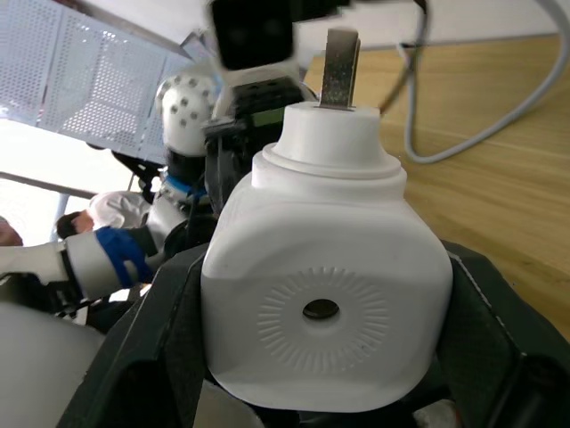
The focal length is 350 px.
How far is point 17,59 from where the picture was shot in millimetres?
1003

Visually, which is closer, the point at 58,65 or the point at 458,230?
the point at 458,230

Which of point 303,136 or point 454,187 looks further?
point 454,187

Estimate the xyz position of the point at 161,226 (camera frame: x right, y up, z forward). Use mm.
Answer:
(-117, -13, 326)

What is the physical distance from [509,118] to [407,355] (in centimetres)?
31.2

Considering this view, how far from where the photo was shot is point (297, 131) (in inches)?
2.96

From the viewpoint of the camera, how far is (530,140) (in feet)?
0.984

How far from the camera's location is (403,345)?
0.268ft

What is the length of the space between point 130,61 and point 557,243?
1.202 m

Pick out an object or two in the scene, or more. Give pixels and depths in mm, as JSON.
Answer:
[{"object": "mosquito repellent heater", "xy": [326, 290], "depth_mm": 76}]

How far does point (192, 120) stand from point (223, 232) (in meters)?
0.215

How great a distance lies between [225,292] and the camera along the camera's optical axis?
0.074 meters

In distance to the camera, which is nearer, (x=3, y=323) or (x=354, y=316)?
(x=354, y=316)

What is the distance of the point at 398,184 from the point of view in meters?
0.078

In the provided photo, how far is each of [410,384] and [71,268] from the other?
1.021 ft

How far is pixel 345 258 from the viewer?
2.85 inches

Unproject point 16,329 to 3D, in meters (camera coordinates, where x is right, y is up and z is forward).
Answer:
(-0.176, -0.075, 0.223)

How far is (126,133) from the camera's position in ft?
3.890
